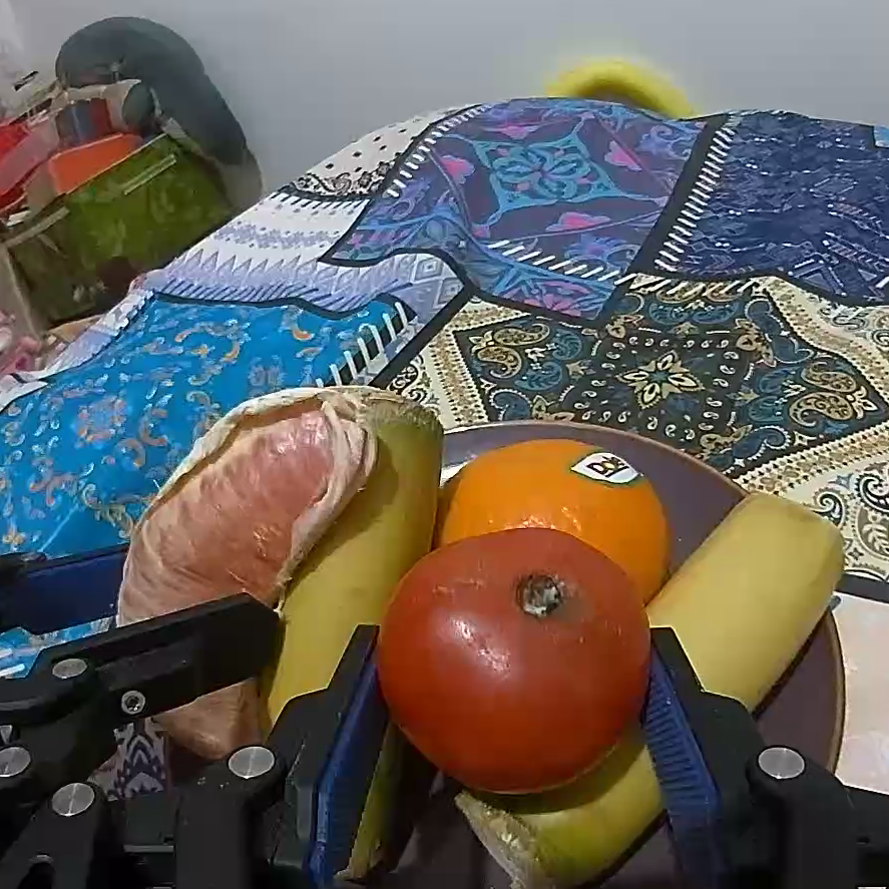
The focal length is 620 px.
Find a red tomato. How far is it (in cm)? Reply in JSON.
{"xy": [512, 646], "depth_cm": 9.1}
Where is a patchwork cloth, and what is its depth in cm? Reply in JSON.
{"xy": [885, 330], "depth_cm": 25.0}
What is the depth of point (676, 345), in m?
0.280
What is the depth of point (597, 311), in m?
0.312
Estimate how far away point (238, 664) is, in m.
0.119
